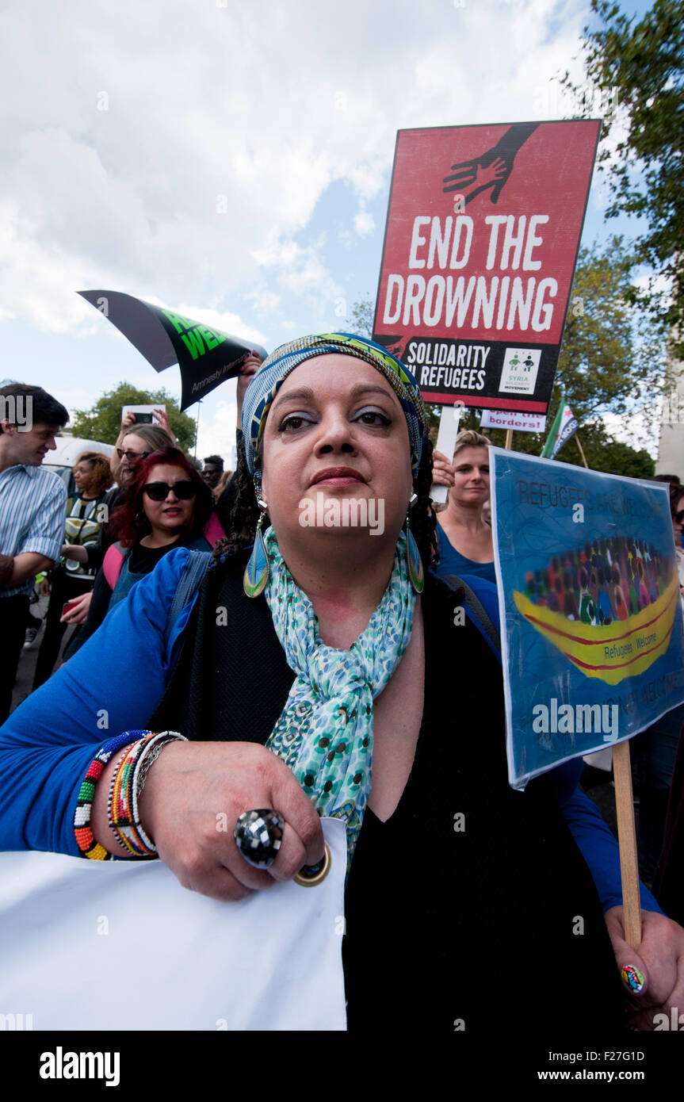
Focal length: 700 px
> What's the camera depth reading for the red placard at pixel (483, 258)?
Around 141.2 cm.
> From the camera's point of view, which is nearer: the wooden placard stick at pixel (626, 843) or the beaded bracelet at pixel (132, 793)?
The beaded bracelet.
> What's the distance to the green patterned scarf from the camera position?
Around 59.6 cm.
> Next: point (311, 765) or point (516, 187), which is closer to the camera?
Point (311, 765).
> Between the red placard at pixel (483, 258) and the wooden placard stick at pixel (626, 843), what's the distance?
Around 116.5 cm.
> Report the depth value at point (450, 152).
Around 145.0 cm.
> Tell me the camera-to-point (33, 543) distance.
Around 156.8 cm.
